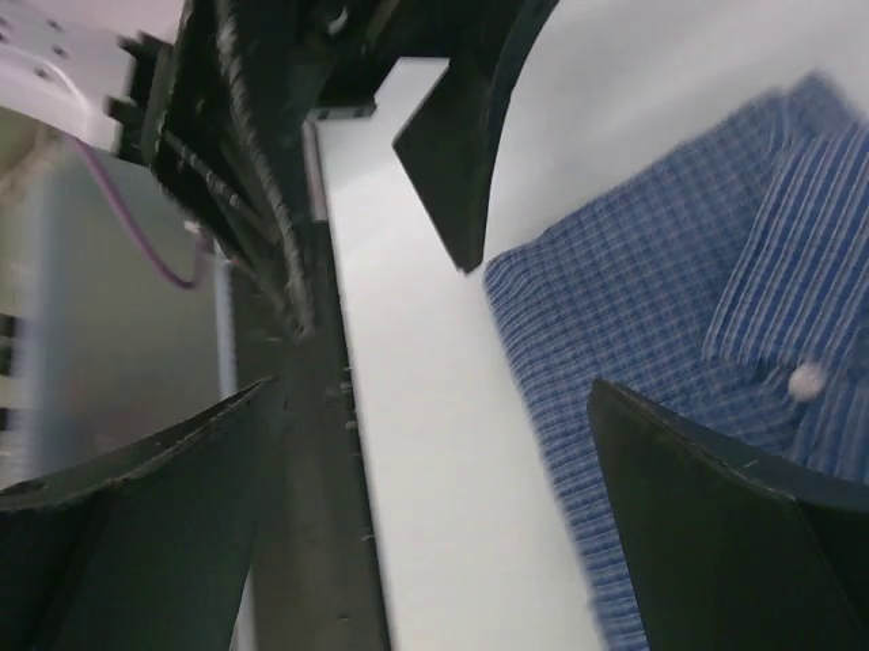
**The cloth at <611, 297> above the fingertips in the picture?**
yes

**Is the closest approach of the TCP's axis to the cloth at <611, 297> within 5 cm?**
no

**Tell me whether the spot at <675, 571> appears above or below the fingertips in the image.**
below

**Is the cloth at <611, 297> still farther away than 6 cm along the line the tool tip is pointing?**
yes

